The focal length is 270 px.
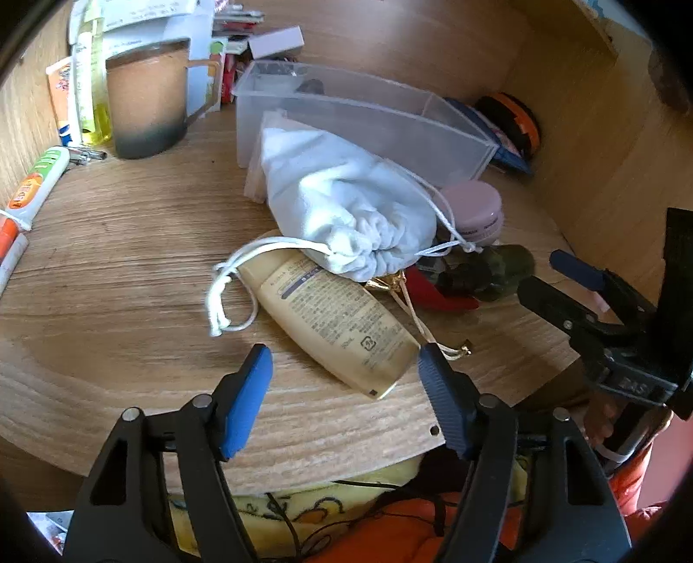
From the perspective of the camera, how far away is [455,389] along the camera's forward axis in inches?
3.15

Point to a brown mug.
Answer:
(147, 99)

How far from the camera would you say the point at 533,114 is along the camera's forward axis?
1.208 feet

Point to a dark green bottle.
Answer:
[497,271]

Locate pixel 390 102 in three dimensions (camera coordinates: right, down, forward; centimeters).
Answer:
(6.8, -28.7, 33.7)

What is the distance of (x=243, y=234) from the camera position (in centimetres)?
18.0

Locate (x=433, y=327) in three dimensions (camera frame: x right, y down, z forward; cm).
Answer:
(6.2, 2.8, 18.0)

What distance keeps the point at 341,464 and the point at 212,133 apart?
13.07 inches

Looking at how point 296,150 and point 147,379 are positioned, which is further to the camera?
point 296,150

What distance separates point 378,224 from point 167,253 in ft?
0.46

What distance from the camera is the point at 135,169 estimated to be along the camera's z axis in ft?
0.59

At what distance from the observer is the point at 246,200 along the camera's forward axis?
198 millimetres

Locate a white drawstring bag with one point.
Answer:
(341, 208)

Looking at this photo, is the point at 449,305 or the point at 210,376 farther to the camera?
the point at 449,305

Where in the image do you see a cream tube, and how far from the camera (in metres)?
(334,320), 0.132 metres

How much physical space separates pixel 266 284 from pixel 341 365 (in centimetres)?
5.7

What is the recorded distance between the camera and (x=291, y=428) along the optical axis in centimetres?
12.4

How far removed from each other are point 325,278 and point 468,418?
0.322ft

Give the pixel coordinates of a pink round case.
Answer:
(474, 210)

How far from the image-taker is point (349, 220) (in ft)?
0.44

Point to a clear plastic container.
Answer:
[389,125]

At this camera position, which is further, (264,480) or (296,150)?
(296,150)

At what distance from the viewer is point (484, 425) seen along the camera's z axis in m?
0.07
